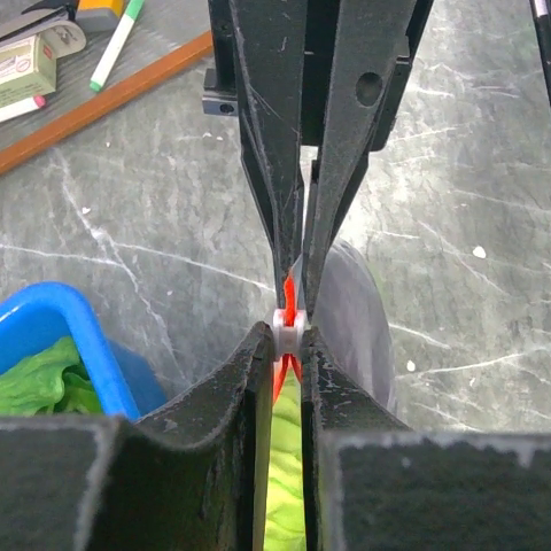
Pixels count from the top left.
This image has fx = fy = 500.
- left or right from the jaws to the blue bin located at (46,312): left
- remaining stroke from the gripper tips to the blue bin (inches): 5
